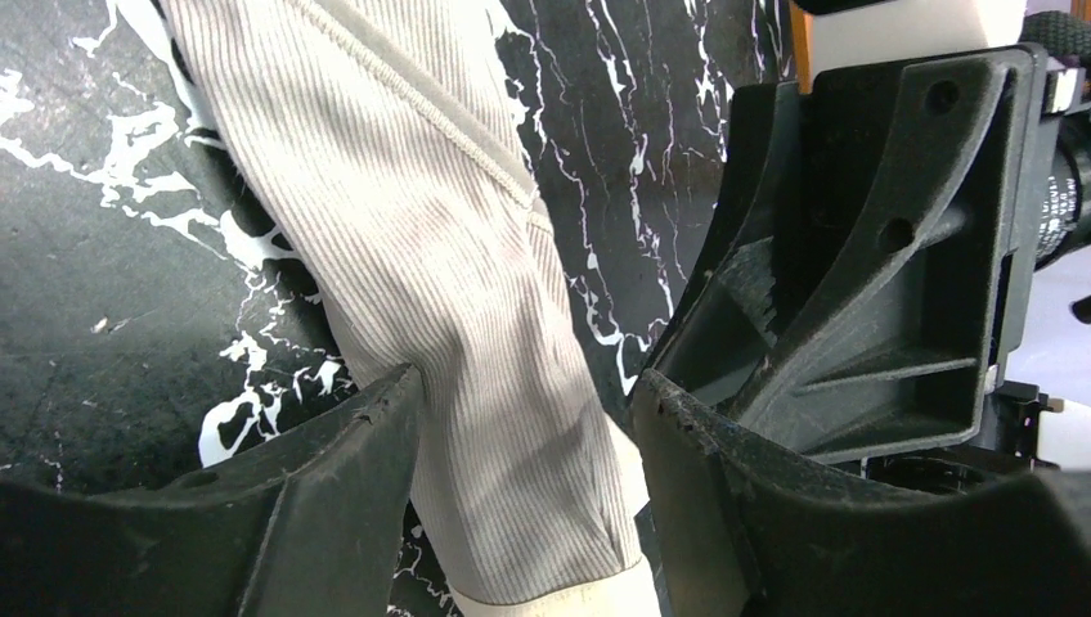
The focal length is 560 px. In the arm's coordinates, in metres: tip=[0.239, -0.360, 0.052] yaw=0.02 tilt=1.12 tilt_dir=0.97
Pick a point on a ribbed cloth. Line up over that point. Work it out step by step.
Ribbed cloth: at (354, 89)
Going straight down, the gripper lands at: (521, 379)
Gap right in the picture ≈ -0.039 m
Gap up in the picture ≈ 0.071 m
Picture right, in the arm's axes = (cos(yaw), sin(yaw)) = (cos(0.02), sin(0.02)) = (1.000, 0.020)
Picture up, in the arm's axes = (-sin(yaw), cos(yaw)) = (-0.020, 1.000)
Move = gap right × picture right + gap up × picture up = -0.039 × (1.000, 0.020) + 0.071 × (-0.020, 1.000) = (-0.040, 0.070) m
Goal = tip + move = (0.239, -0.360) + (-0.040, 0.070) = (0.199, -0.290) m
Length of the move = √((-0.040)² + 0.070²) = 0.081 m
Lined up to begin with (within 0.02 m)? 0.081 ≥ 0.02, so no
